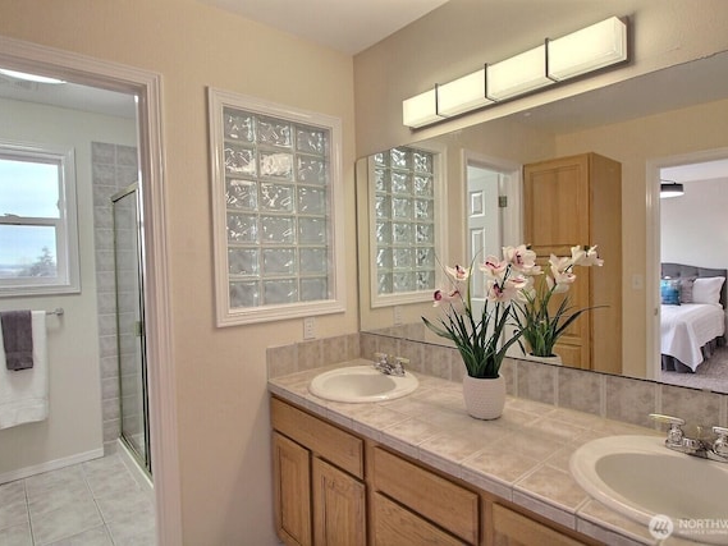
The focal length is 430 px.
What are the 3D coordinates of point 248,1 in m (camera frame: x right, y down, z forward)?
(-0.47, -1.11, 1.75)

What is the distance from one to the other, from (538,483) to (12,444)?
3.16 m

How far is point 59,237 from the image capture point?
9.21ft

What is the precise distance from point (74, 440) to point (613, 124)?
11.6 ft

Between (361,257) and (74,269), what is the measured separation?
2.00 meters

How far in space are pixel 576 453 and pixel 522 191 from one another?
3.03 feet

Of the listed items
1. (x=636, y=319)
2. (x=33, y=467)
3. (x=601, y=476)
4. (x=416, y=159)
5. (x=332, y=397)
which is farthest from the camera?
(x=33, y=467)

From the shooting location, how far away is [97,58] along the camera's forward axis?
1521mm

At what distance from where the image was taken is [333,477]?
5.23 feet

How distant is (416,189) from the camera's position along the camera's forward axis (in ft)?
6.73

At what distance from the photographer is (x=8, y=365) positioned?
8.39 ft

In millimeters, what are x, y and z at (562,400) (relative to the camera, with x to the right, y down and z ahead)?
(690, 445, 1493)

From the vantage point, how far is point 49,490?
256 cm

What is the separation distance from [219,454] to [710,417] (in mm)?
1738

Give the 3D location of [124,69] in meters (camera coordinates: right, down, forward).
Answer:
(-0.89, -0.75, 1.57)

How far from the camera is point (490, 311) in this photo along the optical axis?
1557 mm

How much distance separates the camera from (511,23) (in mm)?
1600

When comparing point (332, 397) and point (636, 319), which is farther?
point (332, 397)

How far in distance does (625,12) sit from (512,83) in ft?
1.24

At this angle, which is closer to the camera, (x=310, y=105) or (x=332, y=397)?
(x=332, y=397)

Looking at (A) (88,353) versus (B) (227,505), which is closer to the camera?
(B) (227,505)

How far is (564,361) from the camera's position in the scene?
58.8 inches

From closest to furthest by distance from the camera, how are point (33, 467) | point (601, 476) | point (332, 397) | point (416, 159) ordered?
1. point (601, 476)
2. point (332, 397)
3. point (416, 159)
4. point (33, 467)
